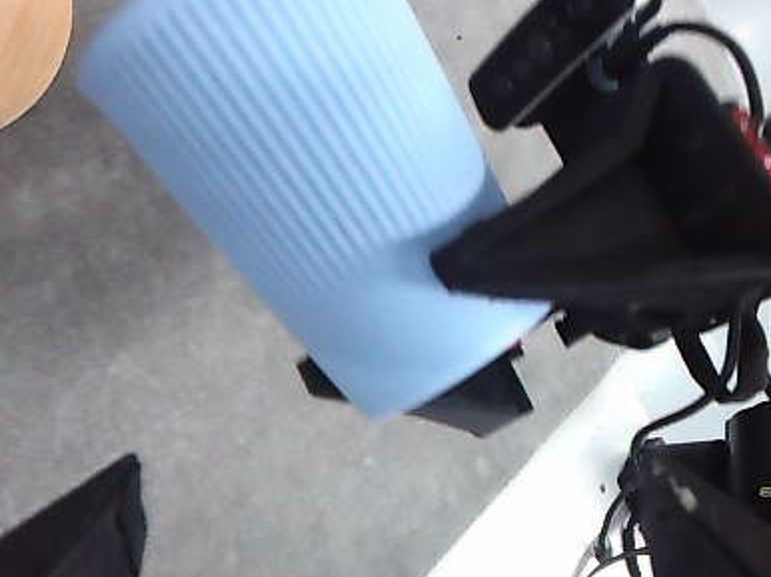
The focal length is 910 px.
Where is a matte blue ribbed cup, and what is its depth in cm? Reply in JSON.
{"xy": [272, 76], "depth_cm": 18.2}
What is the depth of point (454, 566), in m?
0.489
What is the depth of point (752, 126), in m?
0.248
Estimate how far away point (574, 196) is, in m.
0.215
